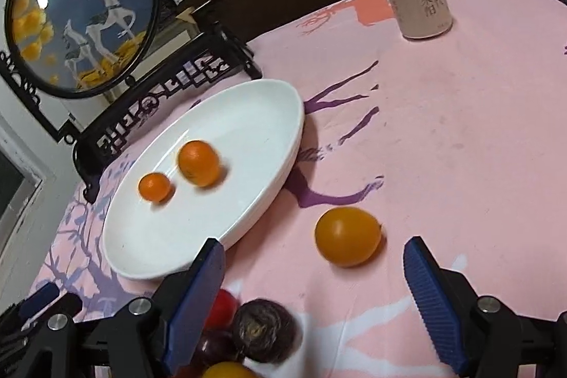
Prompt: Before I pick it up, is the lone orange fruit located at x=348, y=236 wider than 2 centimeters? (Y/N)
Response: Y

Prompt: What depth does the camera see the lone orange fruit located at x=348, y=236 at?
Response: About 6.7 inches

